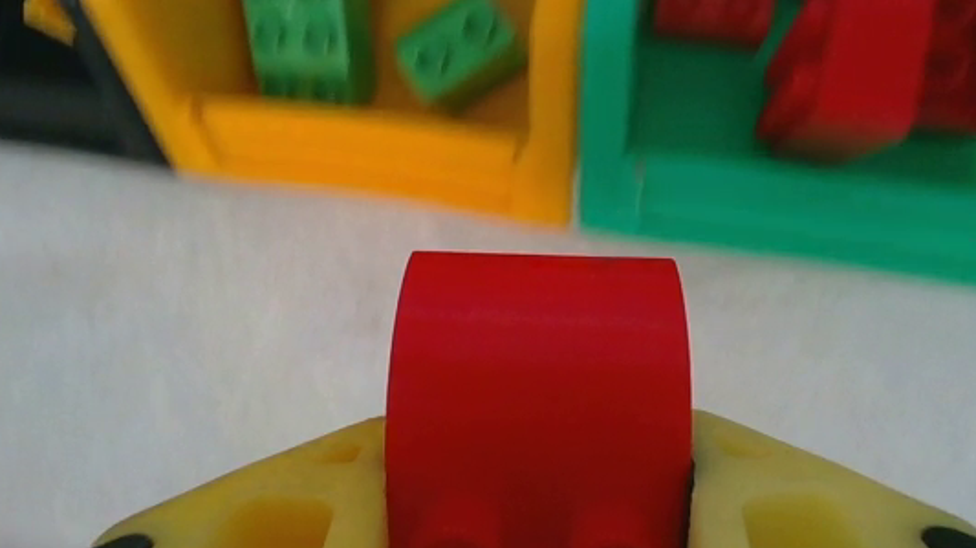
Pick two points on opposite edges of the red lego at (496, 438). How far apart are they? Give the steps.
Real size: about 3.1 cm
Edge pixels: (387, 438), (691, 438)
Size in the image = 691 - 387 = 304 px
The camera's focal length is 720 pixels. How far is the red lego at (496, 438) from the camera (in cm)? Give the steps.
Depth = focal length * real size / size in the image = 720 * 3.1 / 304 = 7.3 cm
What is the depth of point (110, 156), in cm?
22.2
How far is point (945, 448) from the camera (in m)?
0.20
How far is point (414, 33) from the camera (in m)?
0.21
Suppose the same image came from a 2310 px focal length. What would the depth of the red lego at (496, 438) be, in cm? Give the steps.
Depth = focal length * real size / size in the image = 2310 * 3.1 / 304 = 23.6 cm
